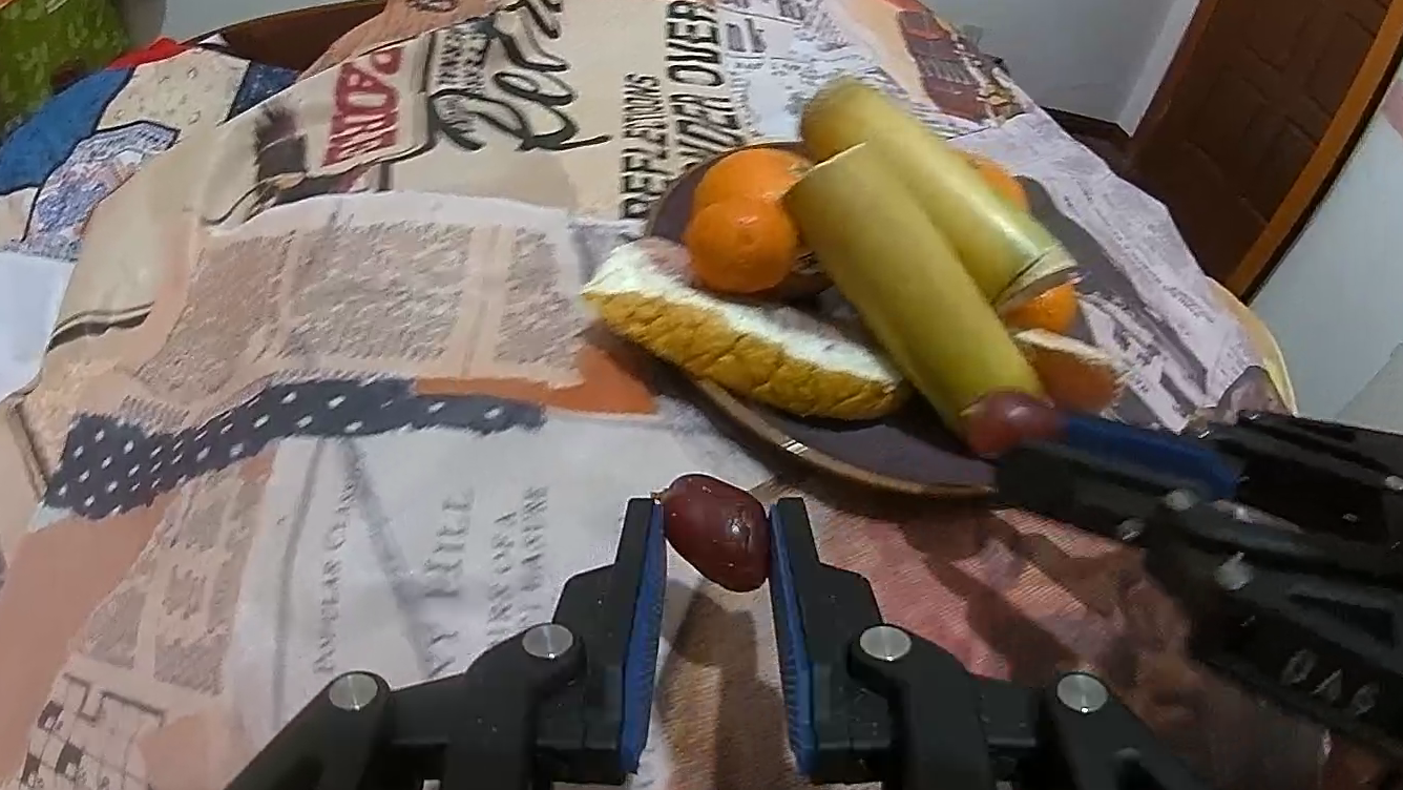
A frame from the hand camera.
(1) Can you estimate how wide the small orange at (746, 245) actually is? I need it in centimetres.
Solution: 3.3 cm
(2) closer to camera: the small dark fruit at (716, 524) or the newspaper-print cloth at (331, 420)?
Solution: I'd say the small dark fruit.
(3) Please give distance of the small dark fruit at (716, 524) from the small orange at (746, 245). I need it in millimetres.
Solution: About 94 mm apart.
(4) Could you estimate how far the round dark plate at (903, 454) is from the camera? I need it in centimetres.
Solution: 20.1 cm from the camera.
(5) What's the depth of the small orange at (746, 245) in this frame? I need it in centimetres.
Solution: About 18.5 cm.
